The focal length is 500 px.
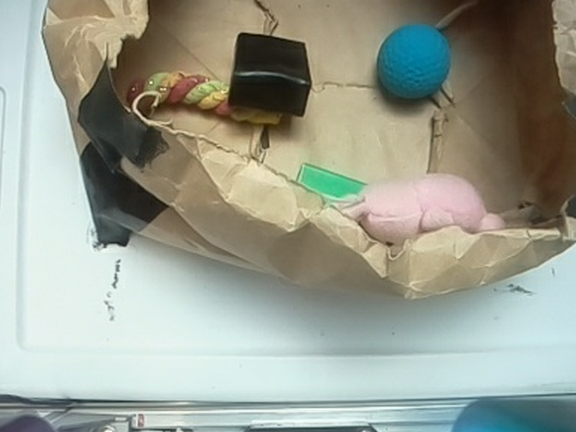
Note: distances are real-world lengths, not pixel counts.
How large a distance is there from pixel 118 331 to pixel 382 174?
175 mm

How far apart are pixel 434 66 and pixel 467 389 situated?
18.1 centimetres

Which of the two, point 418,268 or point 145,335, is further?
point 145,335

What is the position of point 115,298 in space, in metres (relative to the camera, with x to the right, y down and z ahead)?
(-0.096, 0.045, 0.268)

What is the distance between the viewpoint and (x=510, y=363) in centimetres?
27.9

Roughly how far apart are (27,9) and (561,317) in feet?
1.21

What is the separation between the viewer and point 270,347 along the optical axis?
0.886ft

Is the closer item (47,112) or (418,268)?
(418,268)

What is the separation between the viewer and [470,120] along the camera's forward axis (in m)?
0.30

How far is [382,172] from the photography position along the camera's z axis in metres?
0.29

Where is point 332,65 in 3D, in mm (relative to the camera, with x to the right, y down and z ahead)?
(27, -90, 306)

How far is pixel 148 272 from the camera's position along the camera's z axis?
0.894 feet

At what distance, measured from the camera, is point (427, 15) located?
31.2 centimetres

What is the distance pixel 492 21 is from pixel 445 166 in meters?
0.10

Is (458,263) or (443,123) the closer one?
(458,263)

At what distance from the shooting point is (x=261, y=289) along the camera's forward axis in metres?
0.28

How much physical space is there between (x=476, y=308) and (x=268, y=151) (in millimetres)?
149

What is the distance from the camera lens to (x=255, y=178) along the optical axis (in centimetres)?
17.8

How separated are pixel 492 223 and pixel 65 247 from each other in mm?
232

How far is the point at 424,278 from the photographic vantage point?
0.19 metres

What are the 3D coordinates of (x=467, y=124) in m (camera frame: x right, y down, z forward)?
(0.105, -0.054, 0.303)
